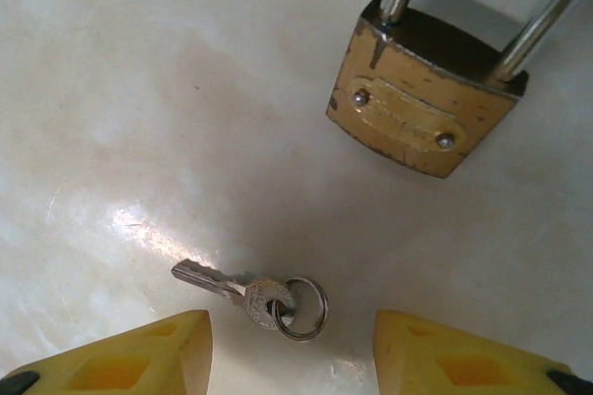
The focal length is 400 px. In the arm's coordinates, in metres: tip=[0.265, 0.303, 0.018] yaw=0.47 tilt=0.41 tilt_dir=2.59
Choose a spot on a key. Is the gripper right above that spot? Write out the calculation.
Key: pixel (231, 283)
Going straight down, the gripper lands at: (300, 314)
Offset right in the image ≈ -0.018 m
Offset up in the image ≈ 0.007 m
Image right, in the arm's axes = (cos(yaw), sin(yaw)) = (cos(0.47), sin(0.47)) = (0.892, 0.453)
Image up, in the arm's axes = (-sin(yaw), cos(yaw)) = (-0.453, 0.892)
Move = offset right · image right + offset up · image up = -0.018 · (0.892, 0.453) + 0.007 · (-0.453, 0.892) = (-0.019, -0.002) m
Goal = tip + move = (0.265, 0.303) + (-0.019, -0.002) = (0.246, 0.301) m
Distance to move = √((-0.019)² + (-0.002)²) = 0.019 m
Lined up (within 0.02 m)? 0.019 < 0.02, so yes
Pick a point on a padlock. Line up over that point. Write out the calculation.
Padlock: pixel (423, 109)
Going straight down, the gripper lands at: (300, 314)
Offset right in the image ≈ 0.027 m
Offset up in the image ≈ 0.050 m
Image right, in the arm's axes = (cos(yaw), sin(yaw)) = (cos(0.47), sin(0.47)) = (0.892, 0.453)
Image up, in the arm's axes = (-sin(yaw), cos(yaw)) = (-0.453, 0.892)
Move = offset right · image right + offset up · image up = 0.027 · (0.892, 0.453) + 0.050 · (-0.453, 0.892) = (0.001, 0.057) m
Goal = tip + move = (0.265, 0.303) + (0.001, 0.057) = (0.266, 0.360) m
Distance to move = √(0.001² + 0.057²) = 0.057 m
Lined up before moving (within 0.02 m)? 0.057 ≥ 0.02, so no
